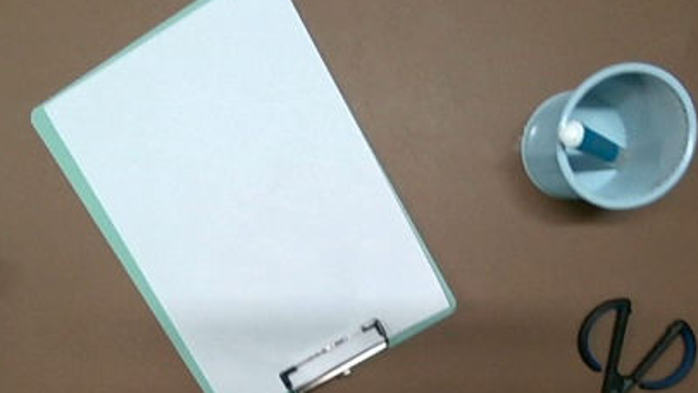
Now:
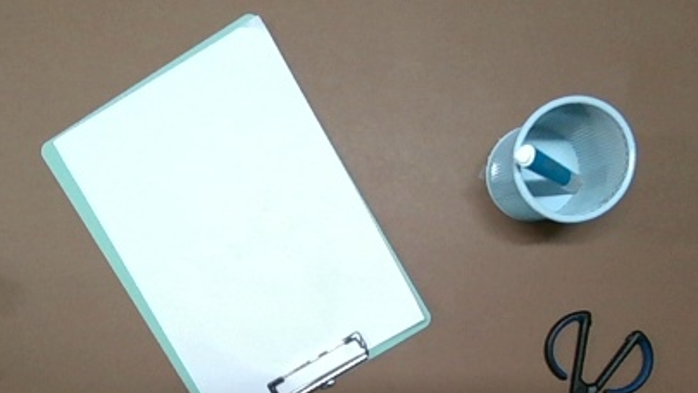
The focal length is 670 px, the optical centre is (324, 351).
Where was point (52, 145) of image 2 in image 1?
[43, 111]
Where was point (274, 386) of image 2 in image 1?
[287, 376]
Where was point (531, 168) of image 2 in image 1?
[578, 148]
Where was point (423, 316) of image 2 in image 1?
[448, 302]
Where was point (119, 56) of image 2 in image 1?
[114, 9]
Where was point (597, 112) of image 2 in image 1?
[654, 82]
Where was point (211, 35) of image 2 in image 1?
out of view
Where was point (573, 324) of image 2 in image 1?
[610, 313]
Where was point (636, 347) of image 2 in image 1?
[678, 337]
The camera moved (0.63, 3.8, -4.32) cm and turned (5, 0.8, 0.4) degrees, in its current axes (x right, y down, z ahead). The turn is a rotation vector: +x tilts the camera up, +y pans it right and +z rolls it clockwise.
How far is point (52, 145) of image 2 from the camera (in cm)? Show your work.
In image 1: (43, 111)
Lens distortion: small
Without the rotation = (43, 111) rotated by (-5, -0.8, -0.4) degrees = (38, 176)
Shift in y = 176 - 145 = 31 px
Pixels from centre = 176 - 351 = -175 px
Depth = (focal length * move down - pixels from centre * move ahead) / shift = (670 * 3.8 - (-175) * (-4.32)) / 31 = (2546 - 756) / 31 = 1790 / 31 = 57.7 cm
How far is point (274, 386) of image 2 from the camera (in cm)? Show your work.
In image 1: (287, 376)
Lens distortion: small
Without the rotation = (287, 376) rotated by (-5, -0.8, -0.4) degrees = (278, 435)
Shift in y = 435 - 386 = 49 px
Pixels from centre = 435 - 351 = 84 px
Depth = (focal length * move down - pixels from centre * move ahead) / shift = (670 * 3.8 - 84 * (-4.32)) / 49 = (2546 - (-362.88)) / 49 = 2908.88 / 49 = 59.4 cm
